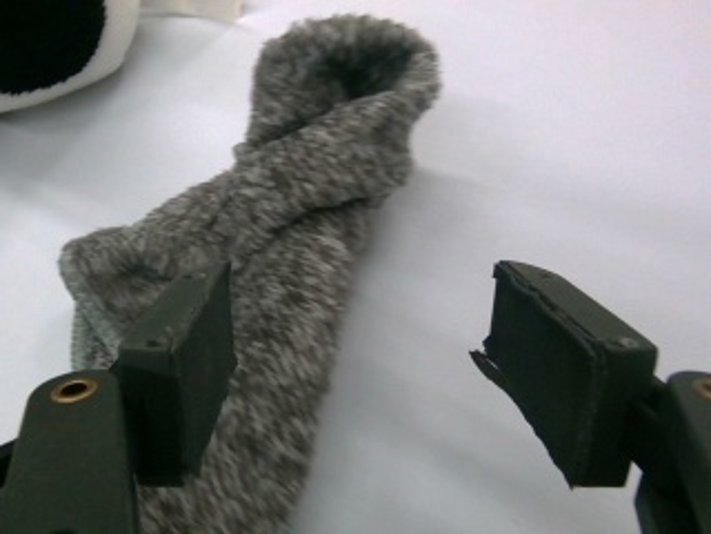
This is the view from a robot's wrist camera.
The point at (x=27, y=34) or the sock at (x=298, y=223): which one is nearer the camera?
the sock at (x=298, y=223)
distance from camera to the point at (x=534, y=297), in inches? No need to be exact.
3 inches
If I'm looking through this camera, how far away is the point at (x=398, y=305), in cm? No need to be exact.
17 centimetres
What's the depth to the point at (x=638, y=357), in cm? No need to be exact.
7 centimetres
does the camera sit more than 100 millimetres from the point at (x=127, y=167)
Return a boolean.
true
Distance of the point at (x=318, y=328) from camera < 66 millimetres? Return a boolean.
false
